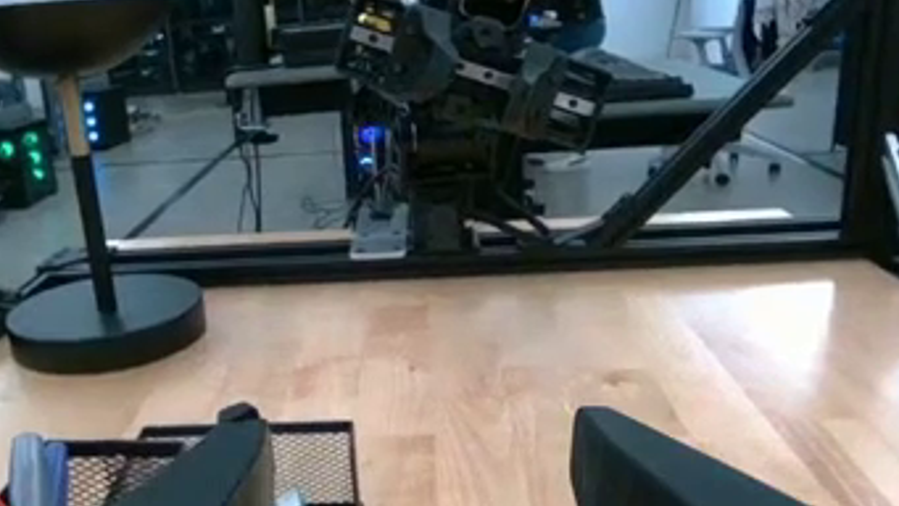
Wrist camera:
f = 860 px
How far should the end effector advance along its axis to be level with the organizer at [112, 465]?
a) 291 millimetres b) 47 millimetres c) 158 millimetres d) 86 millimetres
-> c
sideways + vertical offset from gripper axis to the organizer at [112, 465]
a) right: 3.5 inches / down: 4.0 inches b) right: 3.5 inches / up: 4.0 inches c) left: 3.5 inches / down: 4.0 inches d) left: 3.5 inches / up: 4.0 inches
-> c
